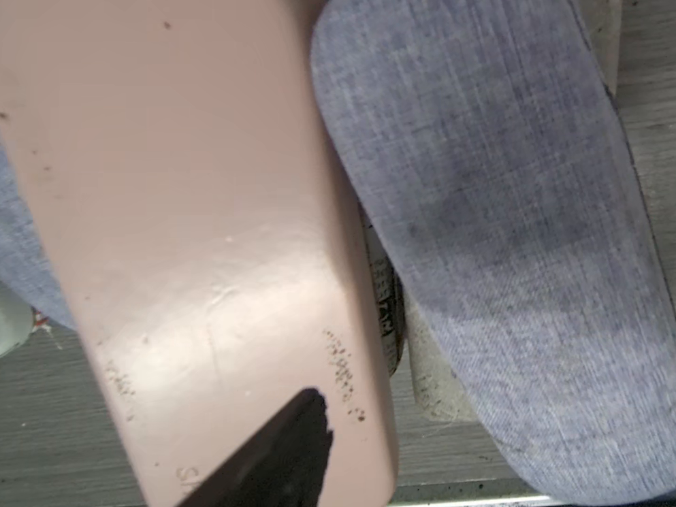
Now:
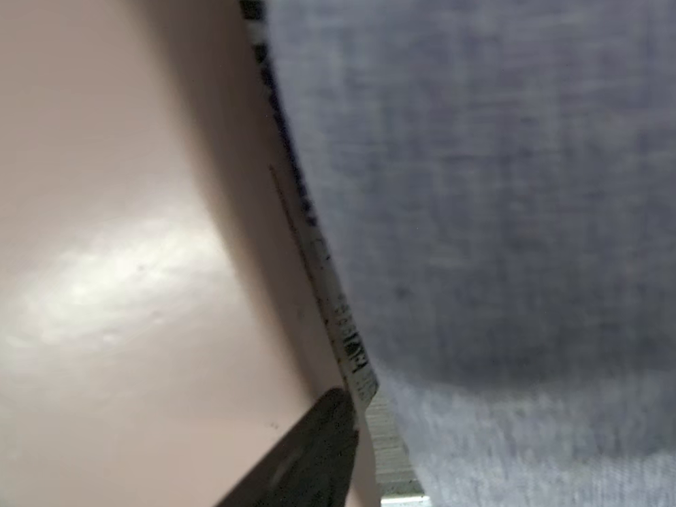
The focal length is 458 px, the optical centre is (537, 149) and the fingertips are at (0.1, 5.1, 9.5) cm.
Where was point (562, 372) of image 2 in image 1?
[525, 266]
